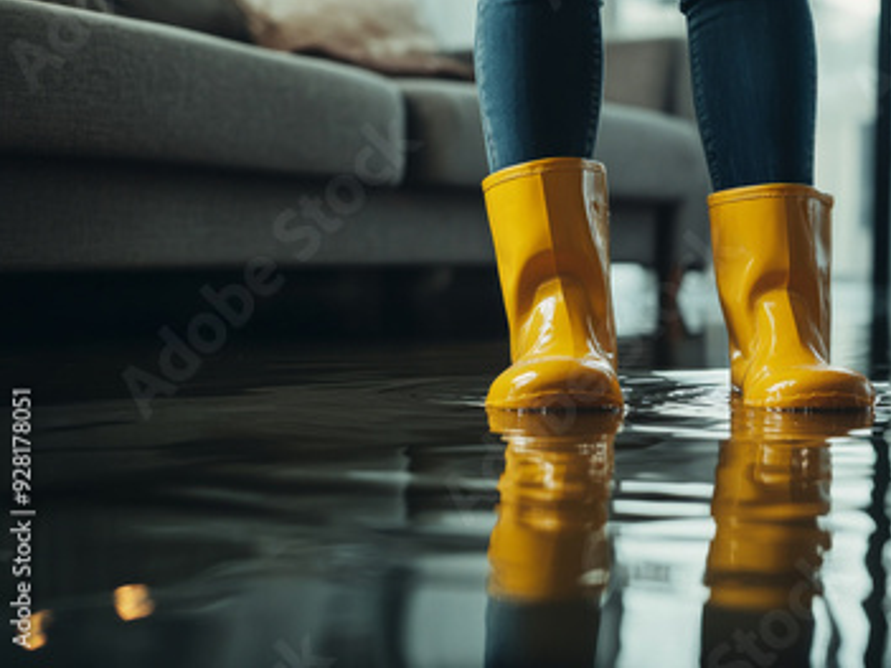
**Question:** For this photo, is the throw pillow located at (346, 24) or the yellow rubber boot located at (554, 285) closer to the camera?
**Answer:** The yellow rubber boot.

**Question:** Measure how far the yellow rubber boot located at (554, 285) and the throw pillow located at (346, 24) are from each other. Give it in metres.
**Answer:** Somewhere around 1.55 m.

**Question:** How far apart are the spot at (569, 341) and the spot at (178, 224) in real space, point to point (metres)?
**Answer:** Best guess: 0.84 m.

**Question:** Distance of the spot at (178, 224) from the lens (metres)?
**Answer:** Close to 2.60 m.

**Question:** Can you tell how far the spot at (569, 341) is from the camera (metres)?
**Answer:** Estimated at 1.99 m.

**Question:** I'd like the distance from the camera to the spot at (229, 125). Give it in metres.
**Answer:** About 2.61 m.

